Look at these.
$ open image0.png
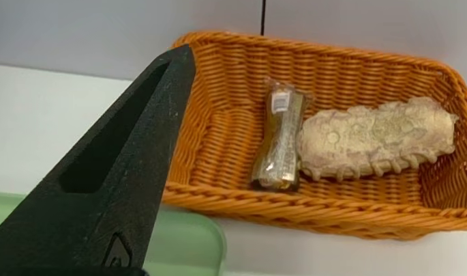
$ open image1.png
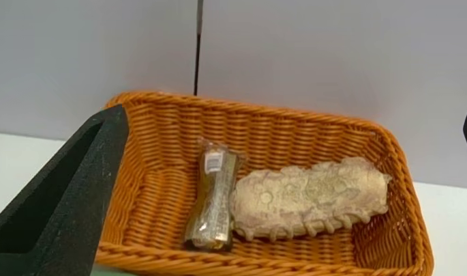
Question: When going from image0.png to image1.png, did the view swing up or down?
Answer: up

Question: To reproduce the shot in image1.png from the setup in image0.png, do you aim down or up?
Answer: up

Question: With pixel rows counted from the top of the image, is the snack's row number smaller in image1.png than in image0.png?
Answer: no

